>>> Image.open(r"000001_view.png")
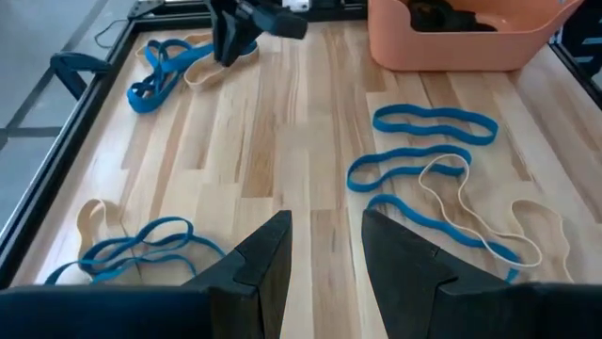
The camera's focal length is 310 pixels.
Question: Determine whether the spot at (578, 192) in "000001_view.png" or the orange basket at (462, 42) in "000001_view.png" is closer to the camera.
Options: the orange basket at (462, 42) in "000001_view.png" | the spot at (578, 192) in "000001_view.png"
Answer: the spot at (578, 192) in "000001_view.png"

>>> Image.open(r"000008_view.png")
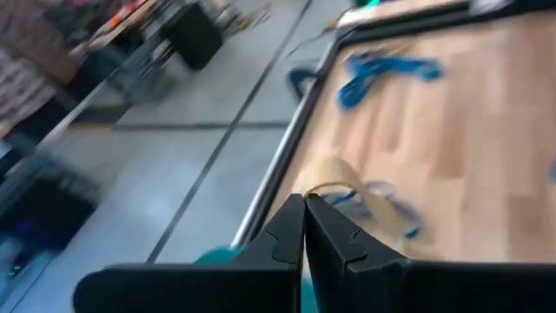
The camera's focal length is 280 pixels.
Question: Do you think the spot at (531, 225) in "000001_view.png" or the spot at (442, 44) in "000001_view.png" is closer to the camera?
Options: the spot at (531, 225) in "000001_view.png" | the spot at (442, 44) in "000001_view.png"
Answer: the spot at (531, 225) in "000001_view.png"

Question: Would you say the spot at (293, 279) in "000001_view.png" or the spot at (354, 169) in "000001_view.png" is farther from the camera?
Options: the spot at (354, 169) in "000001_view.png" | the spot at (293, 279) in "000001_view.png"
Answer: the spot at (354, 169) in "000001_view.png"

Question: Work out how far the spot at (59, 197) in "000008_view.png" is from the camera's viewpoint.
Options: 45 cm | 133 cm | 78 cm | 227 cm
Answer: 227 cm

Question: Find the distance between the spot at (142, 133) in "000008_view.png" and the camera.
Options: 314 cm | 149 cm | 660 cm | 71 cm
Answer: 314 cm

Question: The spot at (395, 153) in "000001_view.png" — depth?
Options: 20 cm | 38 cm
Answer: 38 cm

